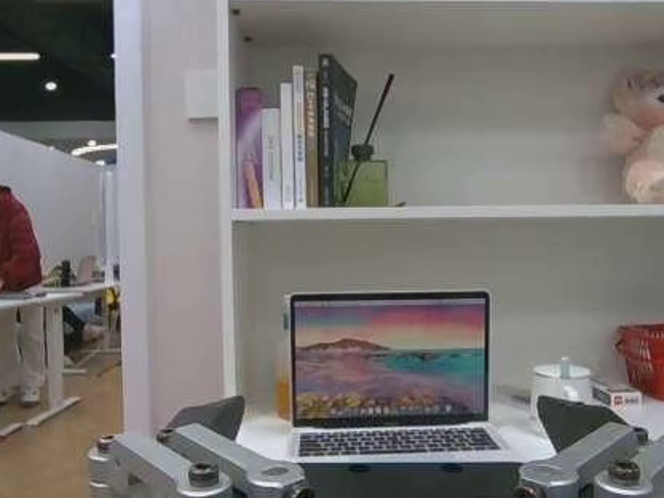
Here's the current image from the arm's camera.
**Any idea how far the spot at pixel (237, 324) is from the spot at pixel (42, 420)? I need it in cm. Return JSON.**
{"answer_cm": 325.1}

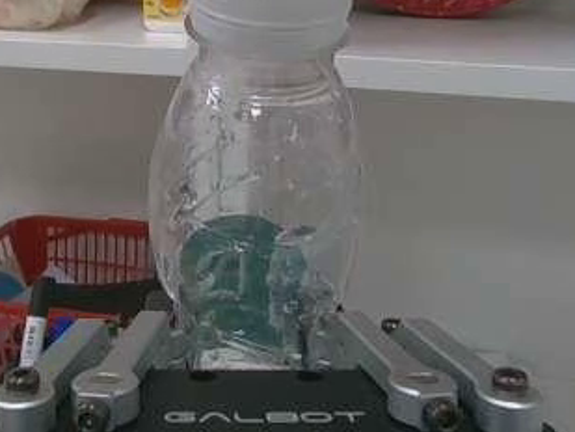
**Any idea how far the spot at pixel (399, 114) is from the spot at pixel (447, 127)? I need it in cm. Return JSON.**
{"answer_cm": 4.4}

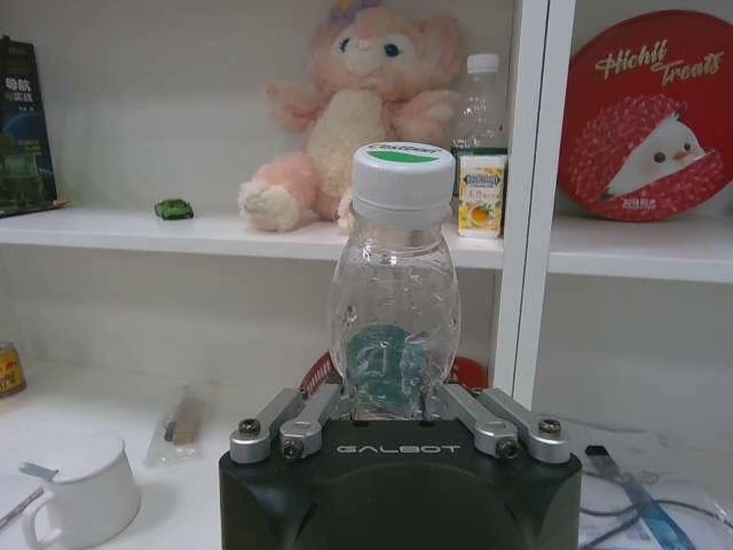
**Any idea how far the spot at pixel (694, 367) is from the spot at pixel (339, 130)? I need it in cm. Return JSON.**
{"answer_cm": 58.7}

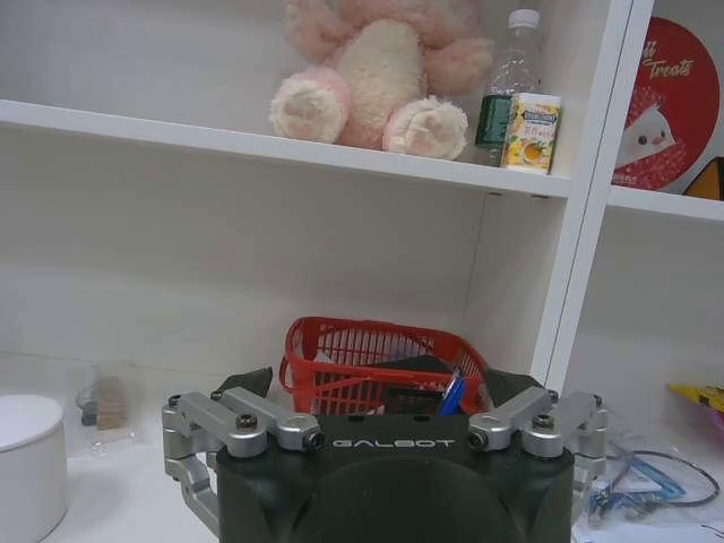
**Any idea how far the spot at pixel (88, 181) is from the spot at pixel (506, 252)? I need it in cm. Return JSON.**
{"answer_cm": 58.1}

